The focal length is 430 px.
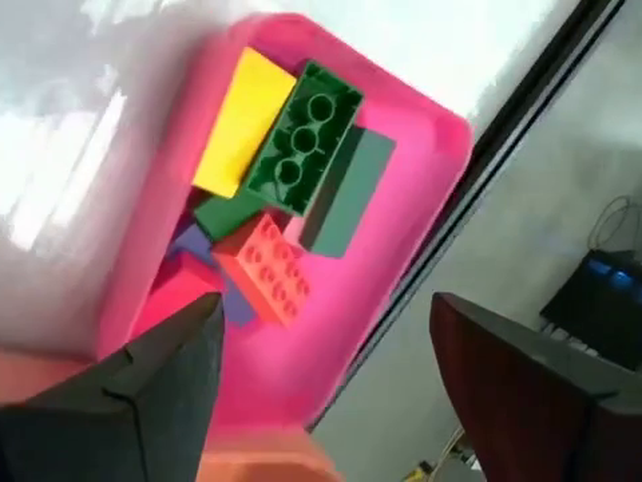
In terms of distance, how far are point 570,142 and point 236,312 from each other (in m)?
1.933

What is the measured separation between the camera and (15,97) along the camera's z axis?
163 millimetres

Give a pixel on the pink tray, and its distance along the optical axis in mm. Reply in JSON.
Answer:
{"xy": [391, 268], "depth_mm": 231}

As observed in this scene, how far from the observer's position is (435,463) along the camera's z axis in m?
2.670

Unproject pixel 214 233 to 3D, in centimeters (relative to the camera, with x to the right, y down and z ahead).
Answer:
(-5.4, -0.4, 21.8)

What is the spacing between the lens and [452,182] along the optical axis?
8.44 inches

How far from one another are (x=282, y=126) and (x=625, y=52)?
202.1cm

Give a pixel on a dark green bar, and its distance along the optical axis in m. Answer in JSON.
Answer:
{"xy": [343, 188], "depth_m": 0.228}

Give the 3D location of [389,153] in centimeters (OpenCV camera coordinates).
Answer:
(3.5, -4.6, 23.2)

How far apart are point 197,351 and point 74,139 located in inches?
5.79

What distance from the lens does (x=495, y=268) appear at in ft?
6.516

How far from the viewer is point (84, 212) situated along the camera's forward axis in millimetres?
197

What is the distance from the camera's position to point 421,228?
0.731 feet

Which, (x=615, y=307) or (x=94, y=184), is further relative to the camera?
(x=615, y=307)

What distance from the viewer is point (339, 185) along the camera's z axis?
0.744ft

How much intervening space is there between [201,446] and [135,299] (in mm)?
97

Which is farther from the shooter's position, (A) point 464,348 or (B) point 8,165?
(B) point 8,165

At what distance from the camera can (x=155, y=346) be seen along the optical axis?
0.073 meters

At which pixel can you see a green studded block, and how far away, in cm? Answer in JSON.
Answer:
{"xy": [306, 137], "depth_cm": 19.8}

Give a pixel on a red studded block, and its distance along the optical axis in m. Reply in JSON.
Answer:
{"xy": [272, 268], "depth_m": 0.232}
